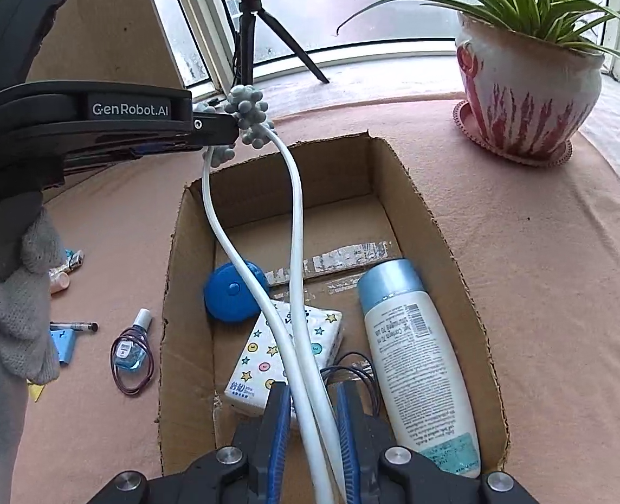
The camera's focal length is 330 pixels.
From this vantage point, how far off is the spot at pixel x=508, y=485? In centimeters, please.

5.3 cm

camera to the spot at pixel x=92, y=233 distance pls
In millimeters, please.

375 mm

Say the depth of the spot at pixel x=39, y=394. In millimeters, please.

242 mm

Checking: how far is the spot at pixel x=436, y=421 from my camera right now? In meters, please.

0.143 m

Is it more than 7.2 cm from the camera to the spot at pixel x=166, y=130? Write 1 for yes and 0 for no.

1

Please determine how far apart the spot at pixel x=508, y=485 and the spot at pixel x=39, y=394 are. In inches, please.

15.5 in

